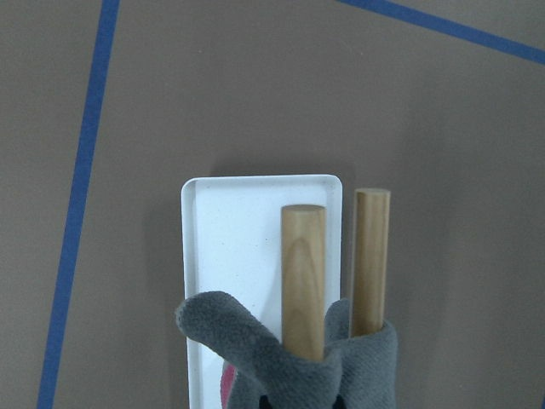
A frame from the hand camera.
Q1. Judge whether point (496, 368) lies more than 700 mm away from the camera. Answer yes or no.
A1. No.

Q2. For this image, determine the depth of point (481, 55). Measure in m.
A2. 0.292 m.

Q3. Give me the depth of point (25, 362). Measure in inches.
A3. 10.3 in.

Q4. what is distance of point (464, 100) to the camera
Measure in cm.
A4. 29.4 cm.

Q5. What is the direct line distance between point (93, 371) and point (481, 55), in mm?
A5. 357 mm.

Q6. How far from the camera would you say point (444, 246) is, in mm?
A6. 305 mm.

